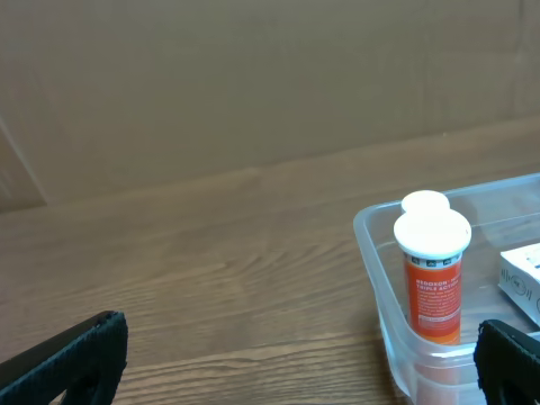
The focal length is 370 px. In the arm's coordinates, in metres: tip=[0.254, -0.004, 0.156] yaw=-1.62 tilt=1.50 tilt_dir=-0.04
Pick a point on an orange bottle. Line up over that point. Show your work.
Orange bottle: at (432, 280)
Going straight down, the gripper lands: below the picture
Offset right in the picture ≈ 0.055 m
Offset up in the picture ≈ 0.062 m
Picture right, in the arm's axes = (cos(yaw), sin(yaw)) = (cos(-1.62), sin(-1.62)) = (-0.049, -0.999)
Picture up, in the arm's axes = (-sin(yaw), cos(yaw)) = (0.999, -0.049)
Move = offset right · picture right + offset up · picture up = 0.055 · (-0.049, -0.999) + 0.062 · (0.999, -0.049) = (0.059, -0.058) m
New position = tip + move = (0.254, -0.004) + (0.059, -0.058) = (0.313, -0.062) m
Length of the move = √(0.059² + (-0.058)²) = 0.083 m
Lined up before the move (within 0.02 m)? 0.083 ≥ 0.02, so no
